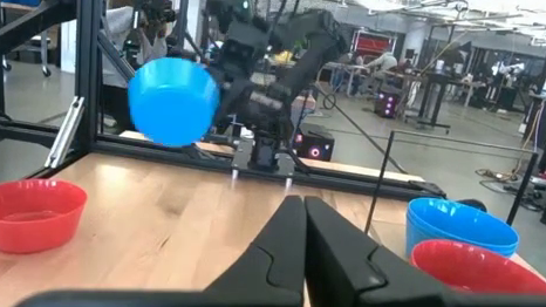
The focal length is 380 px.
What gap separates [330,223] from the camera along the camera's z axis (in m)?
0.085

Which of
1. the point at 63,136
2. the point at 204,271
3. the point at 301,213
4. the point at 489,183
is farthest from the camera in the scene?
the point at 489,183

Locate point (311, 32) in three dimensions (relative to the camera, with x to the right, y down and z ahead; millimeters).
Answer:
(70, -225, 702)

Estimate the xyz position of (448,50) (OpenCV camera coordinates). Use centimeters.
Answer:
(194.3, -114.0, 421.7)

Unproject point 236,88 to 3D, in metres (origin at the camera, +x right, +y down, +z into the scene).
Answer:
(-0.060, -0.105, 0.610)

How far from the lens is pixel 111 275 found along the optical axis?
0.402 meters

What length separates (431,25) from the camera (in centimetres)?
416.4

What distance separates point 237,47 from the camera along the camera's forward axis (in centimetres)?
59.9

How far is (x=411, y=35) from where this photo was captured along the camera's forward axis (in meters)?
4.194

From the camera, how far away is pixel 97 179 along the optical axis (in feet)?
2.035

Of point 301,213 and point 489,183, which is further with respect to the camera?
point 489,183

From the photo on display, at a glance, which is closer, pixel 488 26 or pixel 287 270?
pixel 287 270

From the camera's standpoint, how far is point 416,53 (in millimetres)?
4225

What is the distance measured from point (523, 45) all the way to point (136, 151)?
15.367 feet

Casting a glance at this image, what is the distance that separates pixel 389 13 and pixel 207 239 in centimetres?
423.3

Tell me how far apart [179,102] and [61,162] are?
0.278 meters

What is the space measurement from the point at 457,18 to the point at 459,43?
277 millimetres

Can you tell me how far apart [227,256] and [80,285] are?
0.560ft

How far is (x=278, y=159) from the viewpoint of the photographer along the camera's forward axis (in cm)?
75.2

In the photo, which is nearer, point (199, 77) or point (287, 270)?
point (287, 270)

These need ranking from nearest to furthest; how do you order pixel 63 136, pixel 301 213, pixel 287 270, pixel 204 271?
pixel 287 270, pixel 301 213, pixel 204 271, pixel 63 136

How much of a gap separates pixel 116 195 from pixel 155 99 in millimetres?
176

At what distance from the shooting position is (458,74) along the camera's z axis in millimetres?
4259
